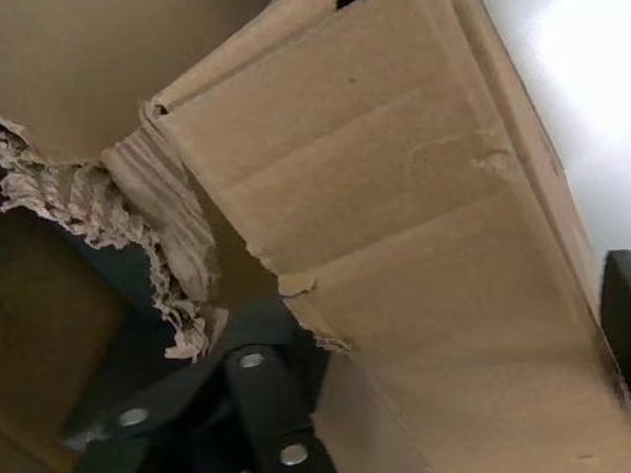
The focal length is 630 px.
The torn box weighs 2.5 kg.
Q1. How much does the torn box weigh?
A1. The torn box weighs 2.5 kg.

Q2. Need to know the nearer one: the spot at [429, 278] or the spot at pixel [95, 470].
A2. spot at pixel [95, 470]

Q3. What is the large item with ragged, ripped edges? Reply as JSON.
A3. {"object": "torn cardboard box"}

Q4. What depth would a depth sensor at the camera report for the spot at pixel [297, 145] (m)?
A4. 0.112

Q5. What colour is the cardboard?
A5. The cardboard is brown.

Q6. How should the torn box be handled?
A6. Gently, gripping away from the tears.

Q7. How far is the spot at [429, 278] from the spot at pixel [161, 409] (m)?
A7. 0.054

